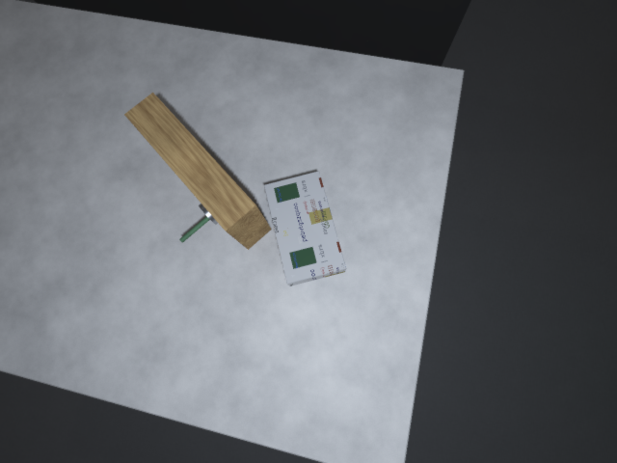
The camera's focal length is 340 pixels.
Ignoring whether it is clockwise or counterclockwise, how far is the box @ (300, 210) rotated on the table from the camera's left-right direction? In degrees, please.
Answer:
76°
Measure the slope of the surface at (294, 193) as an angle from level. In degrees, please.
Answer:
0°
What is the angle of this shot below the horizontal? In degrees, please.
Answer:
76°
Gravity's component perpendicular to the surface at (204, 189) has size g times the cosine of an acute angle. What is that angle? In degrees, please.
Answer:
0°
